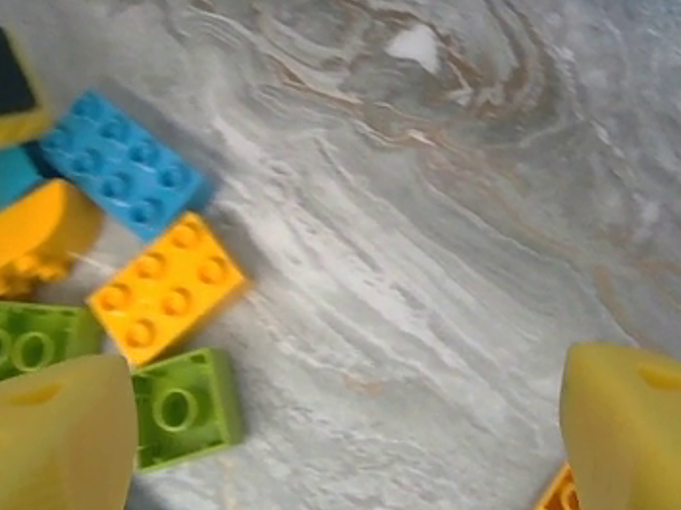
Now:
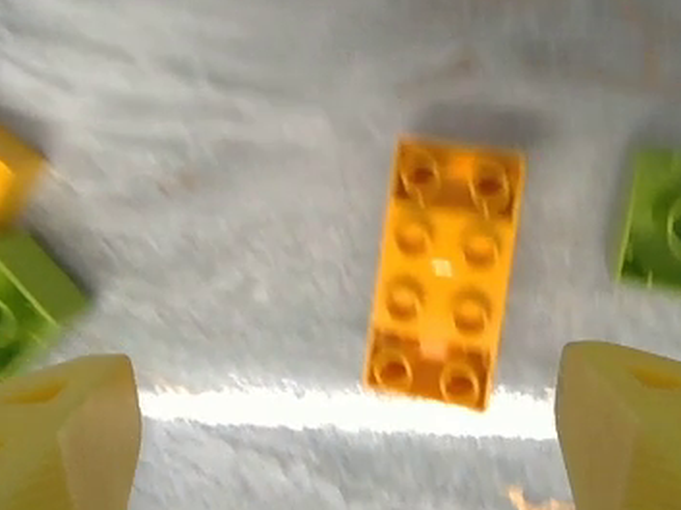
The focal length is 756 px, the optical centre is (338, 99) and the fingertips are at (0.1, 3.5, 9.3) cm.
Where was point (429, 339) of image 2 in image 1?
out of view
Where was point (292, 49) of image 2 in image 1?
[504, 339]
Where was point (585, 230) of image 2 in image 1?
out of view
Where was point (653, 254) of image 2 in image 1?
out of view
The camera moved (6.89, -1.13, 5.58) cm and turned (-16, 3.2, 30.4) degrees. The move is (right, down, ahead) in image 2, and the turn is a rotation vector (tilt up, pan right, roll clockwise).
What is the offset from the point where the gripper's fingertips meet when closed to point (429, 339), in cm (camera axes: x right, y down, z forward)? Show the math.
Match in image 1: out of view, so can't triangulate
Depth ≈ 18.2 cm
Right of the camera = (x − centre x) × depth / focal length = (429 − 338) × 18.2 / 756 = 2.2 cm
Down from the camera = (y − centre y) × depth / focal length = (339 − 99) × 18.2 / 756 = 5.8 cm
Offset = (right, down, depth) − fingertips = (2.2, 5.8, 18.2) − (0.1, 3.5, 9.3) = (2.1, 2.3, 8.9) cm
Between the fingers? no
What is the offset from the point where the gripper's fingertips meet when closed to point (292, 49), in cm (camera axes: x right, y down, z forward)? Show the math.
Match in image 1: (504, 339)
Lens distortion: small
Without the rotation = (504, 339) rotated by (16, -3.2, -30.4) degrees = (498, 28)
Parallax in x = 498 − 292 = 206 px
Pixels from centre = 498 − 338 = 160 px
Depth = (focal length × move right − pixels from centre × move ahead) / parallax = (756 × 6.89 − 160 × 5.58) / 206 = (5208.84 − 892.8) / 206 = 4316.04 / 206 = 21.0 cm
Right of the camera = (x − centre x) × depth / focal length = (292 − 338) × 21.0 / 756 = -1.3 cm
Down from the camera = (y − centre y) × depth / focal length = (49 − 99) × 21.0 / 756 = -1.4 cm
Offset = (right, down, depth) − fingertips = (-1.3, -1.4, 21.0) − (0.1, 3.5, 9.3) = (-1.4, -4.9, 11.7) cm
Between the fingers? no
